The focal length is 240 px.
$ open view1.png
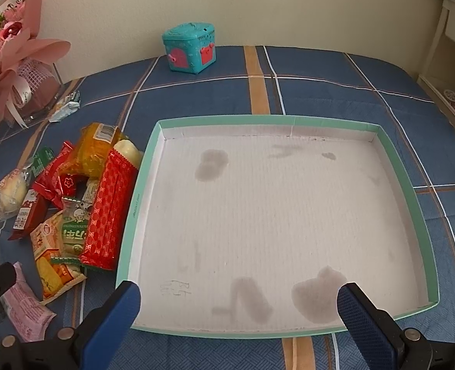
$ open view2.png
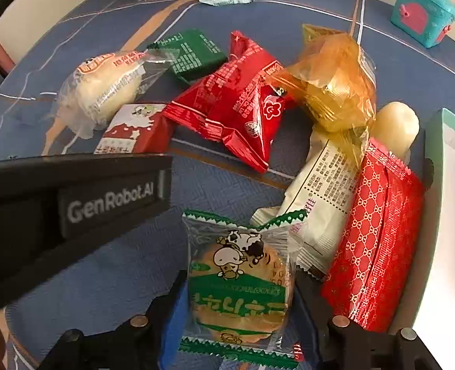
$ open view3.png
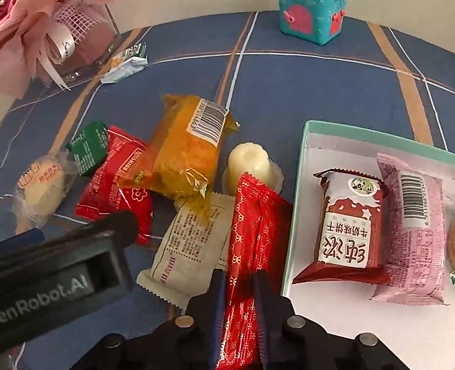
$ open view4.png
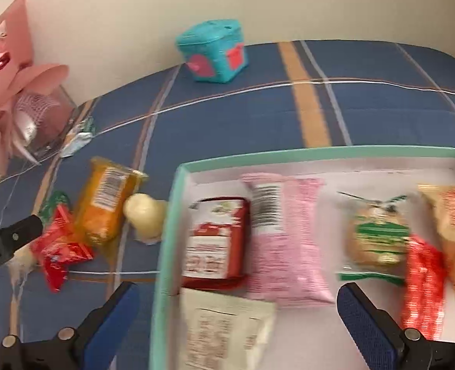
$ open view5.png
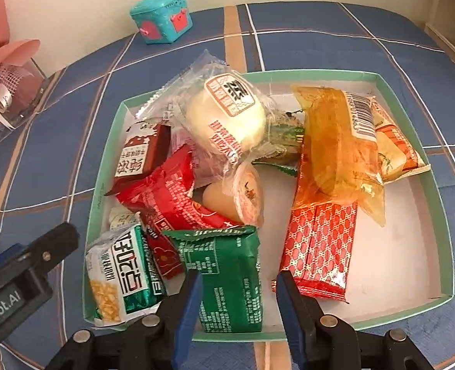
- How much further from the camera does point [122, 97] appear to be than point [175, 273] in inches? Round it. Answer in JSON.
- {"value_in": 5}
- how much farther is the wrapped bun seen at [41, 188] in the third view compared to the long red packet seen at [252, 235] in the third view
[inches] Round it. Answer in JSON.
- {"value_in": 2}
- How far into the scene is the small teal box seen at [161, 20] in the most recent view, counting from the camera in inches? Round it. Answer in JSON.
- {"value_in": 12}
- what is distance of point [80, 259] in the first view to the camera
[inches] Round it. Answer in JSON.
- {"value_in": 7}
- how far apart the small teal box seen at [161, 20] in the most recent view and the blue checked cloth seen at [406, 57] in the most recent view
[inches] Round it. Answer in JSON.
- {"value_in": 15}
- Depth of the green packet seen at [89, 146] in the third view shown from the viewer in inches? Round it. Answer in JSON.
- {"value_in": 8}
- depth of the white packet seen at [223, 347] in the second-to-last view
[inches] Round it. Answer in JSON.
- {"value_in": 5}
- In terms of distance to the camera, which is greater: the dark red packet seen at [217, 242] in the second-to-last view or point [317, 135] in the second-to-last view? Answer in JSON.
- {"value": "point [317, 135] in the second-to-last view"}
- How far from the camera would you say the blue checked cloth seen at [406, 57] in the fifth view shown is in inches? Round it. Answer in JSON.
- {"value_in": 10}
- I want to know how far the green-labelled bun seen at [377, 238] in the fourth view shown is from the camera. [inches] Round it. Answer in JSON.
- {"value_in": 5}
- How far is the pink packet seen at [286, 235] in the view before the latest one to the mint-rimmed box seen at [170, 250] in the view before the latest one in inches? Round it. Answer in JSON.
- {"value_in": 4}
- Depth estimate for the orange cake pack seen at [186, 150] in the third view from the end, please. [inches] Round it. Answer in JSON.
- {"value_in": 6}
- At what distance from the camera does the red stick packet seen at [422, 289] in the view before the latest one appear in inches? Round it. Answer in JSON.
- {"value_in": 4}
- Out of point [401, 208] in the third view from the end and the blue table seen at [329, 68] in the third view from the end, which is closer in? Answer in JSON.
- {"value": "point [401, 208] in the third view from the end"}
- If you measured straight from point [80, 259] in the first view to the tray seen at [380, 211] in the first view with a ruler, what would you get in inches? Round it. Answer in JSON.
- {"value_in": 12}
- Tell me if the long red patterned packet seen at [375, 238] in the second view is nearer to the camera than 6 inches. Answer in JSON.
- {"value": true}
